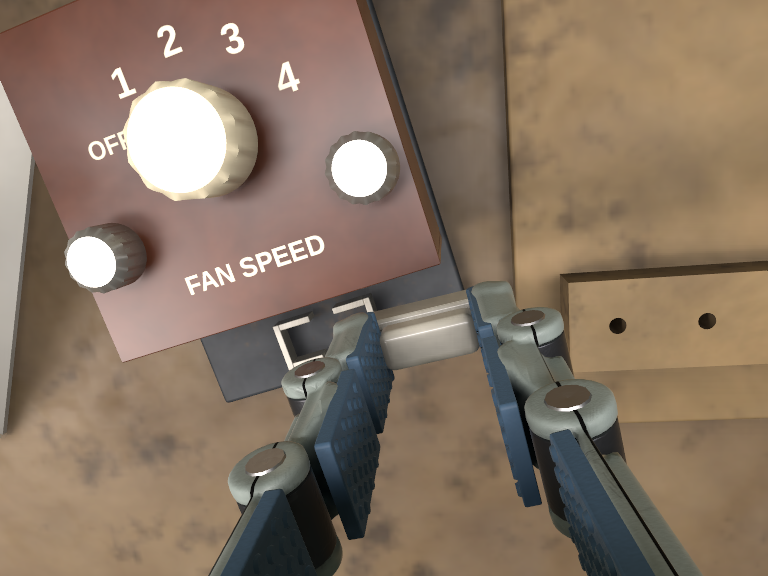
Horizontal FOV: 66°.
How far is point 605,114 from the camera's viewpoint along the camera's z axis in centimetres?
25.4

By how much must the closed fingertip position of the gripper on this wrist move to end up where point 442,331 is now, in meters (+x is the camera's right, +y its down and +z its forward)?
(0.005, -0.008, 0.010)

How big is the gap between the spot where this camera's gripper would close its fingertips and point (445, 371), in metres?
0.13

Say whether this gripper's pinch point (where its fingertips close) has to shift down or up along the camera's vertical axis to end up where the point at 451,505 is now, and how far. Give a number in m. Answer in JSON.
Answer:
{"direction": "down", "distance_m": 0.094}

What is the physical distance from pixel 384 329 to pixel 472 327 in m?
0.03

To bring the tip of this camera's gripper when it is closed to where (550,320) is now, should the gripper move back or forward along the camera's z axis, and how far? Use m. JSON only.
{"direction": "back", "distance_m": 0.028}

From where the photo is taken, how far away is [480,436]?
30.4 cm

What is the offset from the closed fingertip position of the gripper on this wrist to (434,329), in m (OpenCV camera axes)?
(0.002, -0.009, 0.010)

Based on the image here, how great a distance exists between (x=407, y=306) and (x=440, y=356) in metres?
0.03

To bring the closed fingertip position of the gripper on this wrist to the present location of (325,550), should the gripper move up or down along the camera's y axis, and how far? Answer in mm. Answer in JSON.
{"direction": "down", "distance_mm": 30}

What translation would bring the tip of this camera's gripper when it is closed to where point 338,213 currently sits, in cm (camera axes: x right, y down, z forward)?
(-2.9, -4.8, 4.3)

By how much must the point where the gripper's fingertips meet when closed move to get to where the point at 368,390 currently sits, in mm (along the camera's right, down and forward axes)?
(-17, 6, -10)

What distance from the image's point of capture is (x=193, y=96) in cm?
18.1

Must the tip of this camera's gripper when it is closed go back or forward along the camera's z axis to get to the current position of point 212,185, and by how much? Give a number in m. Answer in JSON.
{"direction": "forward", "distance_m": 0.019}

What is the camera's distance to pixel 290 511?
0.359 feet

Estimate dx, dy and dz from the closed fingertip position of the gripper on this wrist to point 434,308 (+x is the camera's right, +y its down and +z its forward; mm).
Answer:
(3, -15, 22)

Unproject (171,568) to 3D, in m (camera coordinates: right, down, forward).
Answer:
(-0.122, 0.161, 0.341)

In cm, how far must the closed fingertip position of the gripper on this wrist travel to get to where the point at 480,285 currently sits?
2.8

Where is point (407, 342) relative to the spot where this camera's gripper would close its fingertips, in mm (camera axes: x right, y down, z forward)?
(-6, -5, 12)

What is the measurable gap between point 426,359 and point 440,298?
2.6cm
